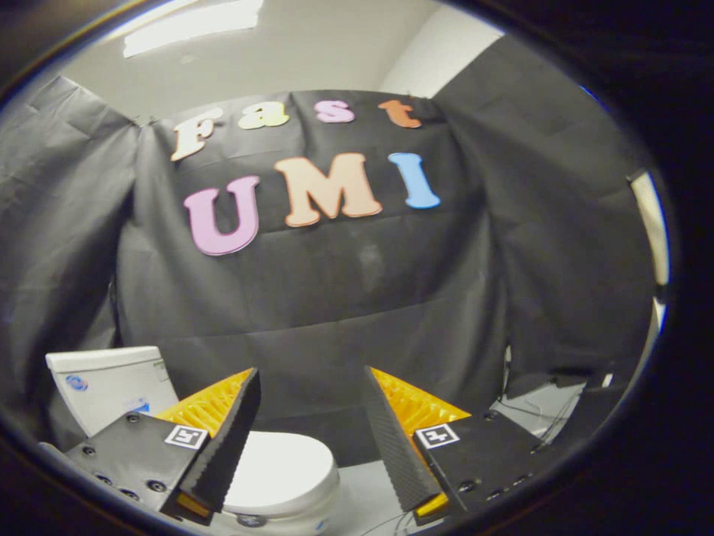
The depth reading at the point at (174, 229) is 69.2cm.
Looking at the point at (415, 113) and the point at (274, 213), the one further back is the point at (415, 113).
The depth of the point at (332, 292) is 78.1cm.
